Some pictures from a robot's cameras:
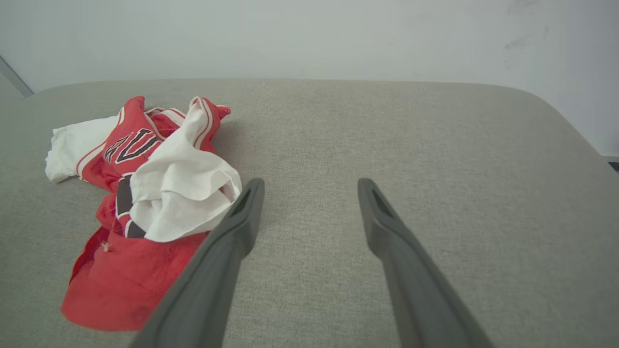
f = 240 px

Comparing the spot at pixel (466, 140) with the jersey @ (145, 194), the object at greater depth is the spot at pixel (466, 140).
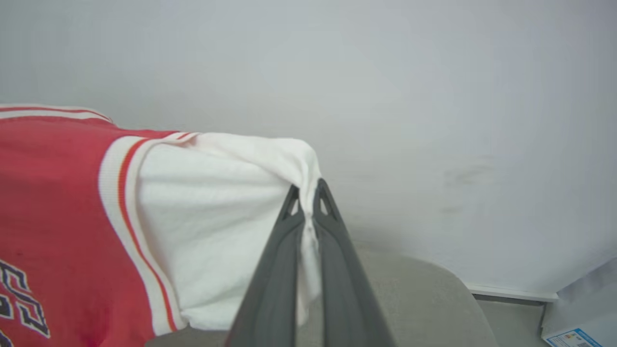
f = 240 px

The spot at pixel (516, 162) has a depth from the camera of 43 cm.
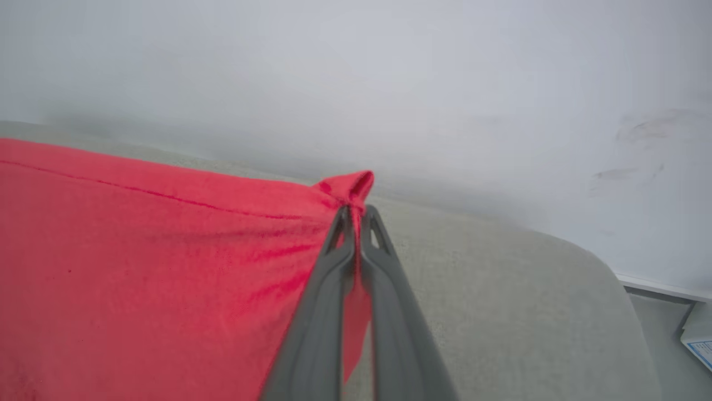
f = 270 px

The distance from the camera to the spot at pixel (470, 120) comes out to 38 cm.
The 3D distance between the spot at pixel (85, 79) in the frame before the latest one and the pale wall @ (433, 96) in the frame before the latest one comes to 59 cm.
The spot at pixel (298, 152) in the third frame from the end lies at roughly 29 cm from the camera.
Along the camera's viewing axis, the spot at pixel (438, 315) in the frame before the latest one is 35 cm out.
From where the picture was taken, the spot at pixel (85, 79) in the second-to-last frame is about 39 cm away.
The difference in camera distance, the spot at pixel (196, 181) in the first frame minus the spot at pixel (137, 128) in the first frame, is -6 cm.
